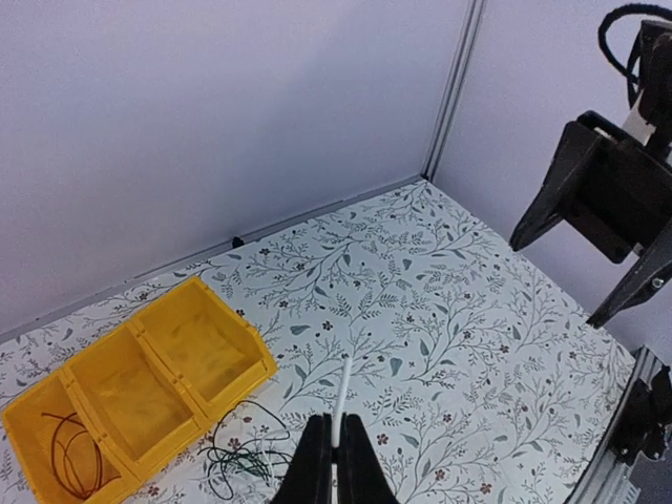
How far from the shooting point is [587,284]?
0.67 meters

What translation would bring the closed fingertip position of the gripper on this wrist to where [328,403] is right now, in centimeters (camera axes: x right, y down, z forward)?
(-0.7, 16.7, 37.4)

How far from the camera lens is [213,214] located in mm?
624

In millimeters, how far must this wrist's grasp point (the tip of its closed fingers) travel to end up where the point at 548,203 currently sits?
139

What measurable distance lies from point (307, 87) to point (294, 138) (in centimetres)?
9.8

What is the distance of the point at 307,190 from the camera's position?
73.9 cm

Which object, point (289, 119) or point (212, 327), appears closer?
point (212, 327)

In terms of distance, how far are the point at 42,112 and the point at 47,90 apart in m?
0.03

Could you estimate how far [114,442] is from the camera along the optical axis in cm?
31.2

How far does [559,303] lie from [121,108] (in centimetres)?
86.8

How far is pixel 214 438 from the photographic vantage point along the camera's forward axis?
0.41 m

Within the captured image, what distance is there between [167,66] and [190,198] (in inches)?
9.09

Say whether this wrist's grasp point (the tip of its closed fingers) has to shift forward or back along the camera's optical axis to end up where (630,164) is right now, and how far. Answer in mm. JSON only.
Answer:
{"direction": "forward", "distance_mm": 46}

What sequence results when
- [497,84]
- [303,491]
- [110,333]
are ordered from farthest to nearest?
[497,84], [110,333], [303,491]

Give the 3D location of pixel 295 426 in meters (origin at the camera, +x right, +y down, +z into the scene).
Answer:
(-0.050, 0.240, 0.436)

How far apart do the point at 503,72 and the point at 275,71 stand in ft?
1.70

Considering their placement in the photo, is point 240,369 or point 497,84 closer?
point 240,369

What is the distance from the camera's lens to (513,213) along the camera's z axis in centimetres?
80.1

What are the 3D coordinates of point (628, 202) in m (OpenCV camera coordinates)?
(0.165, -0.025, 0.152)

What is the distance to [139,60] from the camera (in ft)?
1.24

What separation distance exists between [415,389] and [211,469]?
310mm

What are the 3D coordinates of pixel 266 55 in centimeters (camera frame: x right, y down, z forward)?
(-10.2, -29.3, 48.8)

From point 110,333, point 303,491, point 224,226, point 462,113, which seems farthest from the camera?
point 462,113

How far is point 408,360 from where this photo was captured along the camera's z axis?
0.53 meters

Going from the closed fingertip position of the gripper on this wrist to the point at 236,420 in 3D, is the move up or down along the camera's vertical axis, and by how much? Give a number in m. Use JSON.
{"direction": "down", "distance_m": 0.181}

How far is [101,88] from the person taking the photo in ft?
1.20

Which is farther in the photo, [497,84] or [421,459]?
[497,84]
